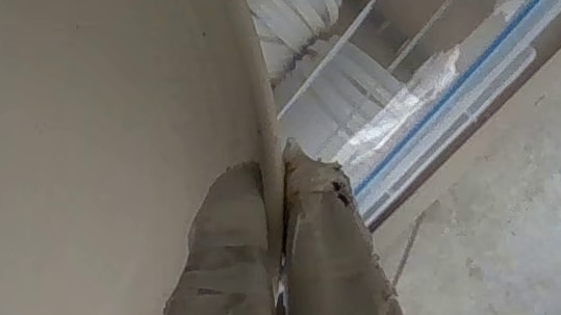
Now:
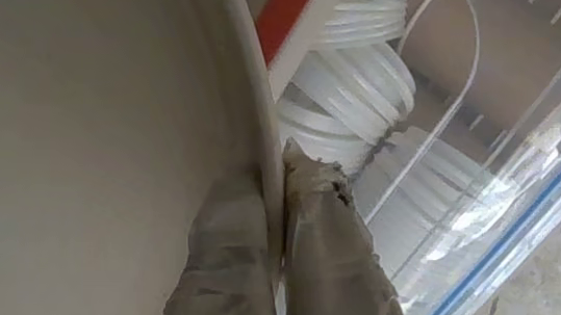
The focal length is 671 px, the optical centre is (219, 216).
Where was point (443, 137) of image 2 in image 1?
[353, 40]
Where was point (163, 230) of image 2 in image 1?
[30, 40]
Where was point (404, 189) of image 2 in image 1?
[315, 89]
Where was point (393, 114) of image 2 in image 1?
[318, 23]
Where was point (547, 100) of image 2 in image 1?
[453, 9]
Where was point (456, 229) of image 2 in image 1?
[364, 138]
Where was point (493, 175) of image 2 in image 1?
[401, 84]
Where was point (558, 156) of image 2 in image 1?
[456, 70]
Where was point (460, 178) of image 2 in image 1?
[366, 80]
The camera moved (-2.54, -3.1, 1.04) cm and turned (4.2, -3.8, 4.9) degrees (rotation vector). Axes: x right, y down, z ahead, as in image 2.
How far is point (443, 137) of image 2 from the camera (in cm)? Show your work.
In image 1: (353, 40)
Lens distortion: small
Without the rotation = (353, 40) rotated by (-4.2, 3.8, -4.9) degrees = (384, 77)
Shift in y = 77 - 137 = -60 px
Pixels from centre = 77 - 216 = -139 px
Depth = (focal length × move down - pixels from centre × move ahead) / shift = (671 × (-3.1) - (-139) × 1.04) / (-60) = (-2080.1 - (-144.56)) / (-60) = -1935.54 / (-60) = 32.3 cm
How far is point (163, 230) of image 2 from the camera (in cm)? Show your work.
In image 1: (30, 40)
Lens distortion: small
Without the rotation = (30, 40) rotated by (-4.2, 3.8, -4.9) degrees = (68, 108)
Shift in y = 108 - 230 = -122 px
Pixels from centre = 108 - 216 = -108 px
Depth = (focal length × move down - pixels from centre × move ahead) / shift = (671 × (-3.1) - (-108) × 1.04) / (-122) = (-2080.1 - (-112.32)) / (-122) = -1967.78 / (-122) = 16.1 cm
